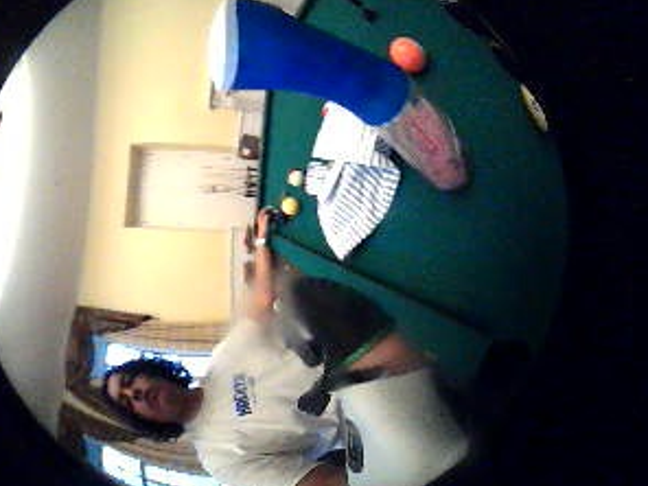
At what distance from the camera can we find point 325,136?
306 mm

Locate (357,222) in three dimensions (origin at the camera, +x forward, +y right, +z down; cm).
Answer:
(30.7, 6.1, -3.6)

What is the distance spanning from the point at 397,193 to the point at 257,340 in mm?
572

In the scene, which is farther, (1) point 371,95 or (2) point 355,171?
(2) point 355,171

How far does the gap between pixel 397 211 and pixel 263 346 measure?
0.540 m

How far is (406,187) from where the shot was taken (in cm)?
24.5

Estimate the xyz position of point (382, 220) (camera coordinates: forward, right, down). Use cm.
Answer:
(28.7, 9.9, -3.7)

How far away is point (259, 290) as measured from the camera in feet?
1.998

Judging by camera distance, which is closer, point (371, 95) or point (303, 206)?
point (371, 95)

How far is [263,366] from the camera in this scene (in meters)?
0.425

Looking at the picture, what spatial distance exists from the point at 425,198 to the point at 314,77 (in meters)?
0.214

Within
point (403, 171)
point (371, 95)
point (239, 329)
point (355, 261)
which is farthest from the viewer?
point (239, 329)

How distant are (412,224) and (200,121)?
10.171 ft

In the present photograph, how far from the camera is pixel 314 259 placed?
0.394 m

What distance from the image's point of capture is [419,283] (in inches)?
9.10

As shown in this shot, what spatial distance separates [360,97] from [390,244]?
228 mm

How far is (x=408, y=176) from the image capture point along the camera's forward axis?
0.786 ft

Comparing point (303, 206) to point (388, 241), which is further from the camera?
point (303, 206)

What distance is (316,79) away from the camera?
0.214 ft

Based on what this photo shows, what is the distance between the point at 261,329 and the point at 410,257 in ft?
1.730

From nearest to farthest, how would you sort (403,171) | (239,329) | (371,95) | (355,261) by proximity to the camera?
(371,95), (403,171), (355,261), (239,329)

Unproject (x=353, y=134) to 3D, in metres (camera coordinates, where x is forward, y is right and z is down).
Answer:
(0.232, 0.053, -0.162)

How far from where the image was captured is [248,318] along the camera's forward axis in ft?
1.847
